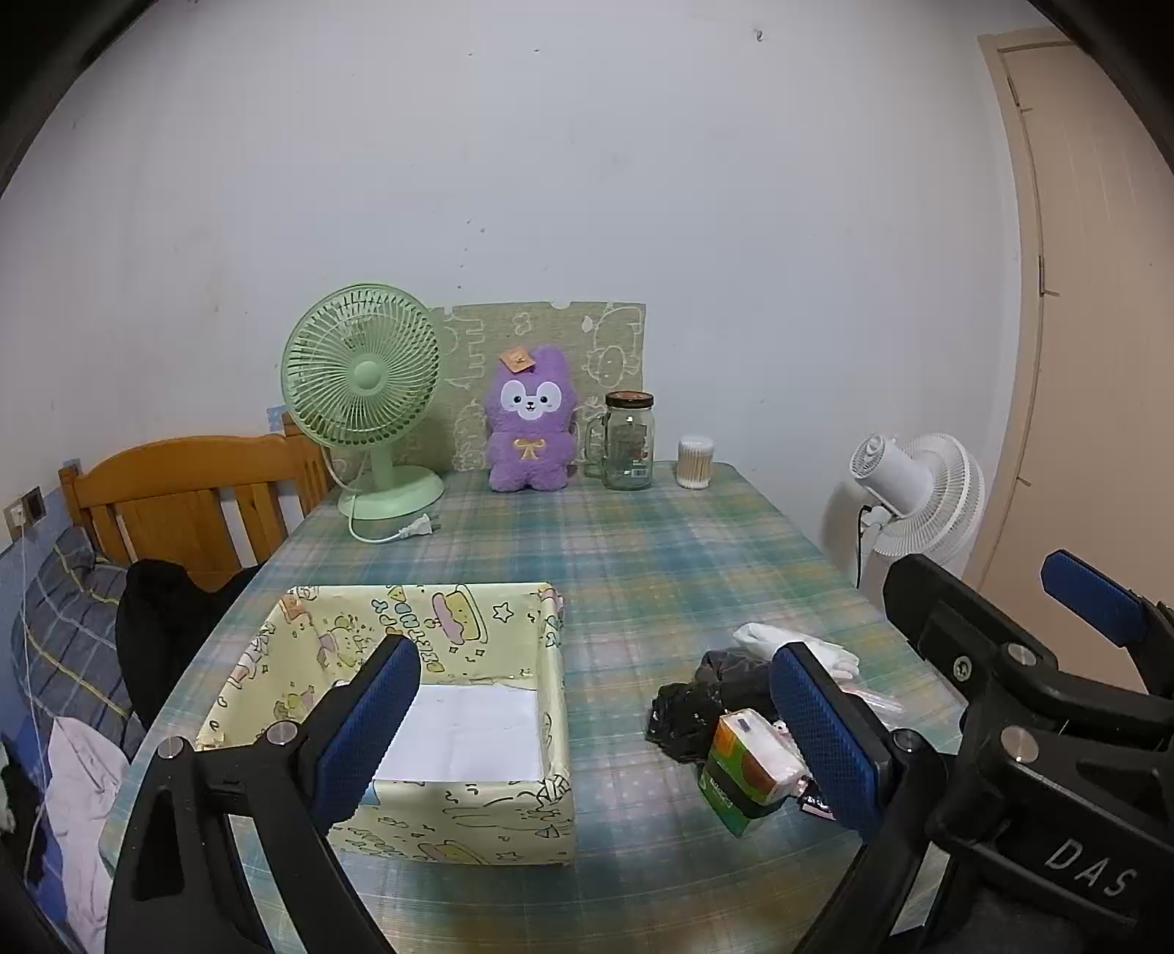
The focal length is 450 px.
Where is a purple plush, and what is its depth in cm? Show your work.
Pixel: (527, 405)
Edges: (529, 368), (533, 487)
Apparent size = sqrt((533 - 529)**2 + (487 - 368)**2) = 119 px
Physical size ~ 18.6 cm
Depth = focal length * physical size / apparent size = 450 * 18.6 / 119 = 70.3 cm
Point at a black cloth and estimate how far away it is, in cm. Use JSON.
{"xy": [731, 680], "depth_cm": 25.4}
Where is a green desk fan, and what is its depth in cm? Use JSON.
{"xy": [360, 359], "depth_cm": 47.8}
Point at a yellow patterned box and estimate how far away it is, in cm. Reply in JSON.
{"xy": [478, 634], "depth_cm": 29.7}
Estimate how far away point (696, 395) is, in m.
0.77
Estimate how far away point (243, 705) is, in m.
0.19
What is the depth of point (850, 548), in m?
0.96
